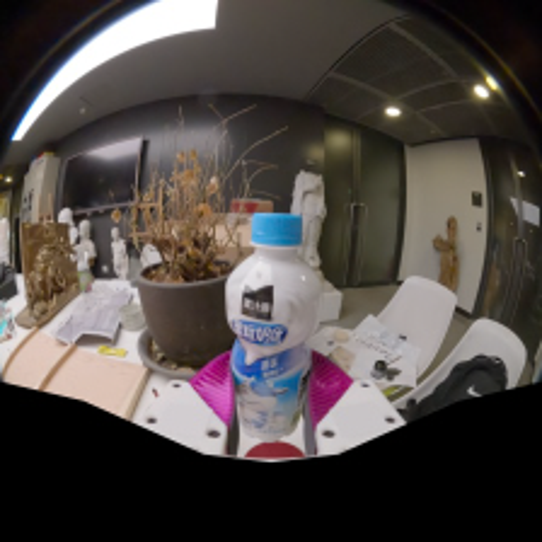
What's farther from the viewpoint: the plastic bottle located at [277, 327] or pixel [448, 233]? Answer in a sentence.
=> In this photo, of the plastic bottle located at [277, 327] and pixel [448, 233], the more distant one is pixel [448, 233].
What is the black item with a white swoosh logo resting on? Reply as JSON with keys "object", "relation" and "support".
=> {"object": "black item with white swoosh logo", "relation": "on", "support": "white chair"}
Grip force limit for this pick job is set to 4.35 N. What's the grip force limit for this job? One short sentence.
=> The grip force limit is 4.35 N.
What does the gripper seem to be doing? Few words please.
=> Gripping a drink bottle
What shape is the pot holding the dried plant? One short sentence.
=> The pot is round, with sides that narrow toward the base.
